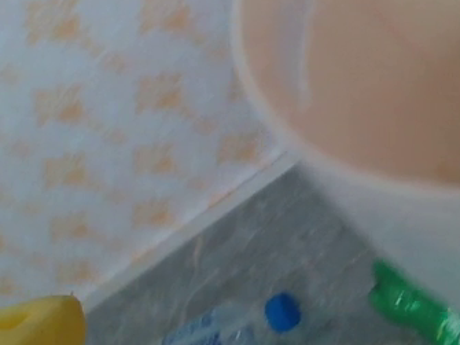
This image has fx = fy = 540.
Input: Which sideways direction is away from the green bottle for the gripper, left or right?
Output: Left.
Input: Based on this camera view, which vertical direction (up or down) moves the gripper away from the green bottle?
Output: Up.
Input: If we drive the gripper forward 26 cm, do the fingertips go past the point where they'd be even with the green bottle?
Output: Yes.
